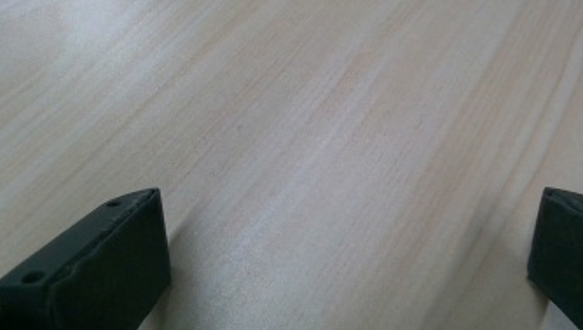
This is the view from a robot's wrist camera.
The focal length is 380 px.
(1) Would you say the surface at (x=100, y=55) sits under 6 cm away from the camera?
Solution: No
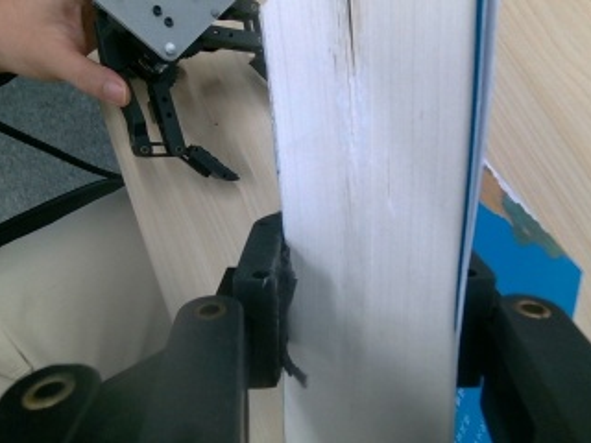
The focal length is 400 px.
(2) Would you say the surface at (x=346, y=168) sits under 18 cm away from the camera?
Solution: Yes
